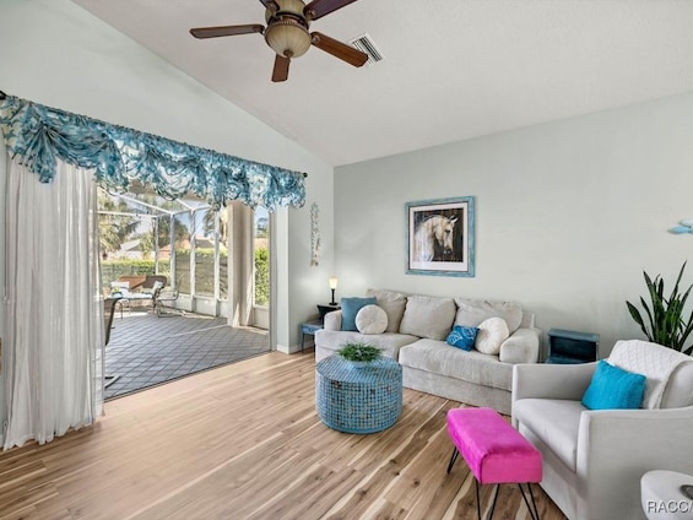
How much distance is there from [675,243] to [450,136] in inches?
92.2

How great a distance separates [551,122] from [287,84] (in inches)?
108

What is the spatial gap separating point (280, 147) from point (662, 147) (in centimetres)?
397

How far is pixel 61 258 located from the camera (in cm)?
254

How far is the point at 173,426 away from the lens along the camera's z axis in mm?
2668

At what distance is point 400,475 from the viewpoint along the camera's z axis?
210 centimetres

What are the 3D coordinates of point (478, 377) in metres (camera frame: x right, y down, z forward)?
(1.19, 1.05, 2.94)

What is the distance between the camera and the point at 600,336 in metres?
3.19

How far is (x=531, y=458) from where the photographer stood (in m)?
1.68

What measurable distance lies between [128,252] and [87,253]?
5.96 meters

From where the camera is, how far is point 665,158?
288cm

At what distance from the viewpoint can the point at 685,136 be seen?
9.20ft

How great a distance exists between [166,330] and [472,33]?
607 centimetres

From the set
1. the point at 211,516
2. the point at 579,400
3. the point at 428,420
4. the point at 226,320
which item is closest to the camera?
the point at 211,516

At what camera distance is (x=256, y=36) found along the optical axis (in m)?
2.72

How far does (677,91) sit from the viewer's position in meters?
2.79

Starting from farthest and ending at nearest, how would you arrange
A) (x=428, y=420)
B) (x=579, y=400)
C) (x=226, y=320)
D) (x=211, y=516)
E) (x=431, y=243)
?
1. (x=226, y=320)
2. (x=431, y=243)
3. (x=428, y=420)
4. (x=579, y=400)
5. (x=211, y=516)

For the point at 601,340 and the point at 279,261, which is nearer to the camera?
the point at 601,340

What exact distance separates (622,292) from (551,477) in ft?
6.82

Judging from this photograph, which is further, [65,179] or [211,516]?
[65,179]

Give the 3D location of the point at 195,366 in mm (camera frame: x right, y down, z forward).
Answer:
(-1862, 1306, 4015)

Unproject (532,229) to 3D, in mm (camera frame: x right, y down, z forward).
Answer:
(2010, -326, 3533)

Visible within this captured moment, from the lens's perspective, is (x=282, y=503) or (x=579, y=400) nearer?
(x=282, y=503)
